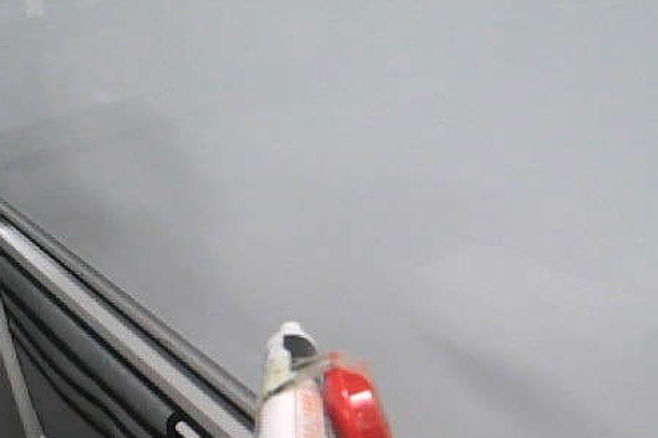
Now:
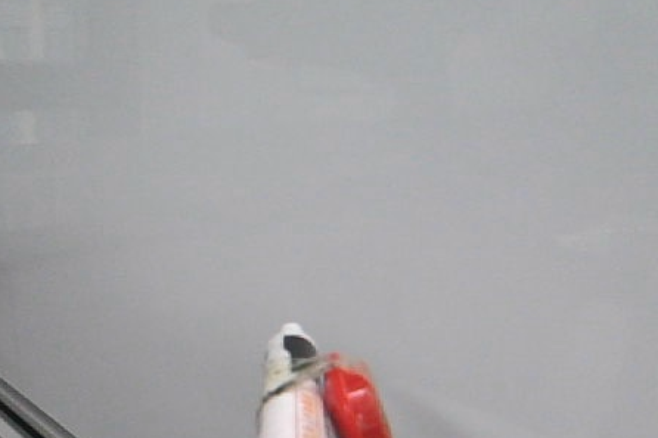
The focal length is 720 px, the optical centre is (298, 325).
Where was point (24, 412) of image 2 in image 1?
[115, 297]
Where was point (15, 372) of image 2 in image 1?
[103, 259]
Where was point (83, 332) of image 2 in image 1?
[163, 223]
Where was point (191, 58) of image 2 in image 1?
out of view
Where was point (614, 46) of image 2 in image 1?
out of view
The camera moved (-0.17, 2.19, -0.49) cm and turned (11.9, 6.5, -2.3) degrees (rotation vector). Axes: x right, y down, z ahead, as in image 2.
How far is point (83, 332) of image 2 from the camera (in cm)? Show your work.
In image 1: (163, 223)
Lens distortion: small
With the camera's turn undone = (163, 223) rotated by (-11.9, -6.5, 2.3) degrees = (79, 366)
Parallax in y = 366 - 332 = 34 px
Pixels from centre = 366 - 325 = 41 px
Depth = (focal length · move down - pixels from centre · move ahead) / parallax = (720 · 2.19 - 41 · (-0.49)) / 34 = (1576.8 - (-20.09)) / 34 = 1596.89 / 34 = 47.0 cm
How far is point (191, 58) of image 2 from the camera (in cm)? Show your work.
In image 1: out of view, so can't triangulate
Depth ≈ 33.7 cm
